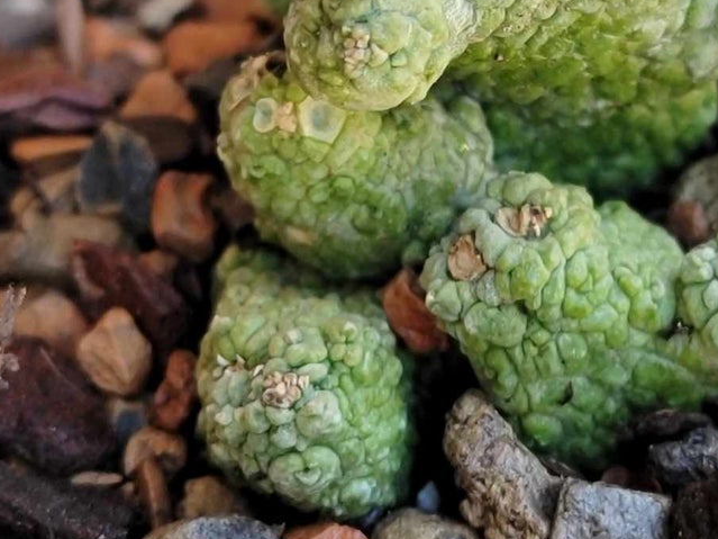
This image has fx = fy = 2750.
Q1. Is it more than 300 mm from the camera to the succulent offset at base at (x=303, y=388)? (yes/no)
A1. no

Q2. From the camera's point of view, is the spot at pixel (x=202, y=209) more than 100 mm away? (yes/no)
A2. yes

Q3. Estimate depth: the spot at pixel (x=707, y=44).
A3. approx. 152 mm

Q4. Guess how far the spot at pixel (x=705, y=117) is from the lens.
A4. approx. 158 mm

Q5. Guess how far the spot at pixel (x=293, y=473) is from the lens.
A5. approx. 141 mm

